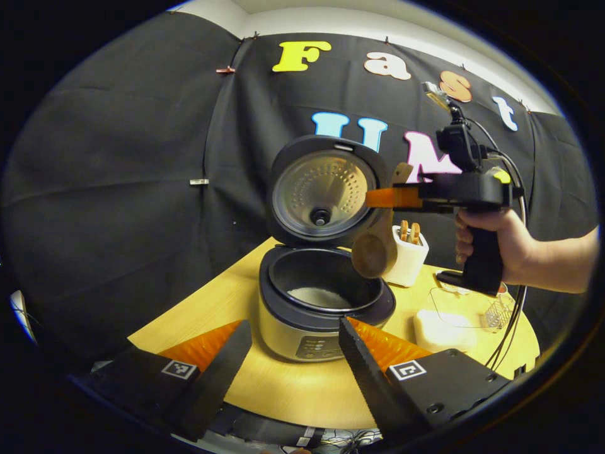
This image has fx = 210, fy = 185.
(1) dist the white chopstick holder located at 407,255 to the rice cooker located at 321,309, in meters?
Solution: Roughly 0.408 meters.
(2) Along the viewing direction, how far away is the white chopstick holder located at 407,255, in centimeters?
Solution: About 53.6 centimeters.
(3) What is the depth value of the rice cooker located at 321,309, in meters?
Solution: Close to 0.248 meters.
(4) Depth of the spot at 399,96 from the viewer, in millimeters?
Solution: That's 656 millimeters.
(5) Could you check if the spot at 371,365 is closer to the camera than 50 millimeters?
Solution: No
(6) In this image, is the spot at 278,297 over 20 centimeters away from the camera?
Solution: Yes
